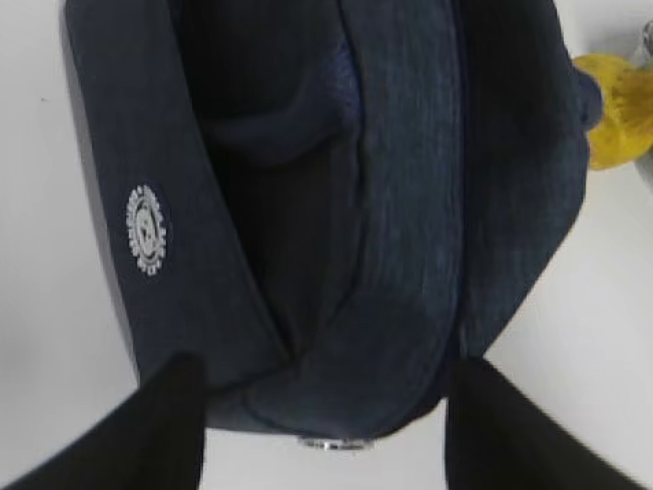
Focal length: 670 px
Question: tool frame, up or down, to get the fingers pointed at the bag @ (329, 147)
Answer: Move up.

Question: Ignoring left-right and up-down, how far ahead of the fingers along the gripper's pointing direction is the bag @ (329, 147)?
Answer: Close to 0.079 m.

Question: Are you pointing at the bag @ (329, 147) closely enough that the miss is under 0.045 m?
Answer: yes

